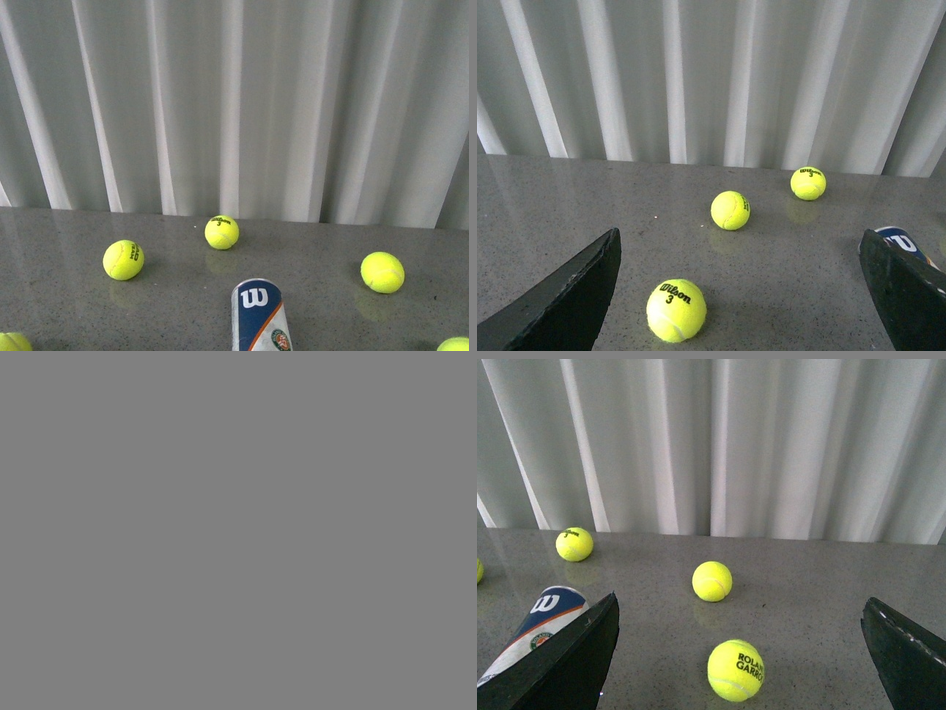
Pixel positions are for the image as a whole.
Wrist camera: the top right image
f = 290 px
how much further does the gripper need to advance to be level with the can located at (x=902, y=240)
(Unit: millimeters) 227mm
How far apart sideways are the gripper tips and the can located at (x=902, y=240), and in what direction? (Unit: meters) 0.256m right
